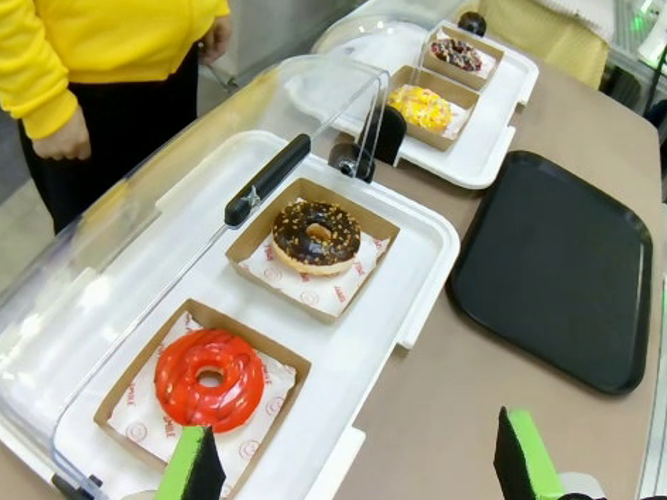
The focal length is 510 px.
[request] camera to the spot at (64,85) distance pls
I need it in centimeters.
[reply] approximately 58.0 cm
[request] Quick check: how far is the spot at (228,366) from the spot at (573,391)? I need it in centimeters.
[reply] approximately 35.8 cm
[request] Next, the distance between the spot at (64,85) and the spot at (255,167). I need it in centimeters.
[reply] approximately 40.5 cm
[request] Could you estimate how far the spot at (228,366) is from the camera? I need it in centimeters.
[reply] approximately 40.5 cm
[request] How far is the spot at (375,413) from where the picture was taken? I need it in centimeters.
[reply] approximately 44.6 cm
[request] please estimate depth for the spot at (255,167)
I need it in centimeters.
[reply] approximately 35.0 cm
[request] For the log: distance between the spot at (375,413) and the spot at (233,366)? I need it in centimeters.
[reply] approximately 13.7 cm
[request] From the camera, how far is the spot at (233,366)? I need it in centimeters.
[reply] approximately 40.5 cm
